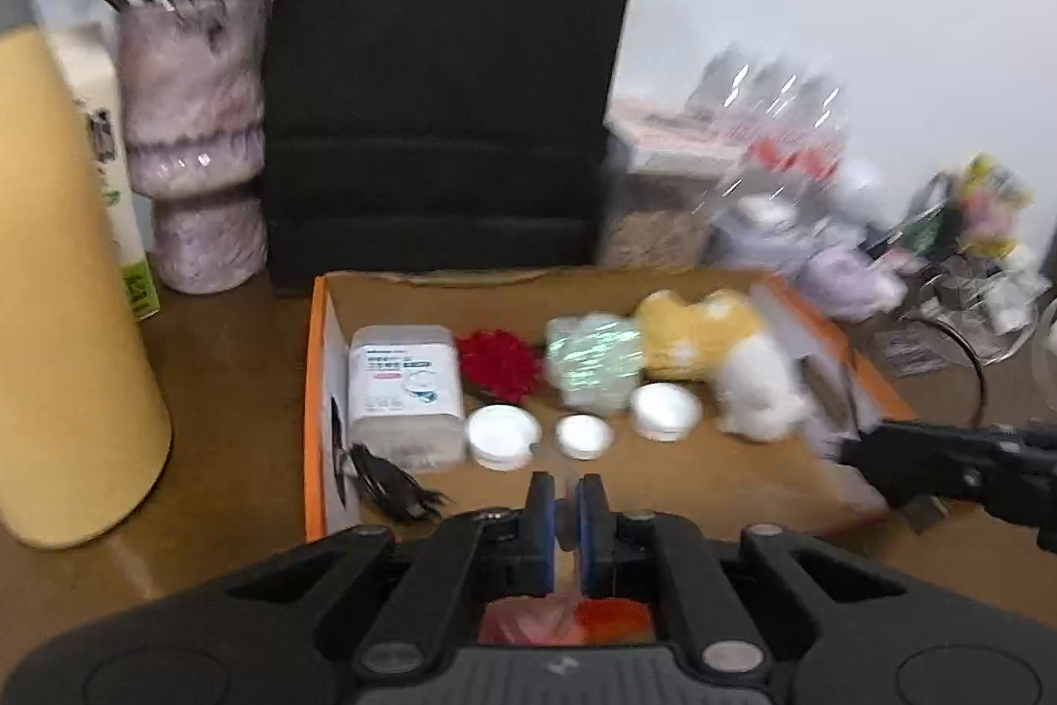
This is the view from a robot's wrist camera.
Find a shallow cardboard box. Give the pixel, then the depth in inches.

column 719, row 490, 13 in

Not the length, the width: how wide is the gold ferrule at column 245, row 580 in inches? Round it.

No gold ferrule in view, so I can't say.

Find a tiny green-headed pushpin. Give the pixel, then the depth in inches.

I can't answer that: there isn't a tiny green-headed pushpin in the photo.

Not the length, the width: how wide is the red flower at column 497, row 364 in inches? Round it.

2 in

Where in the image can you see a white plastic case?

column 406, row 391

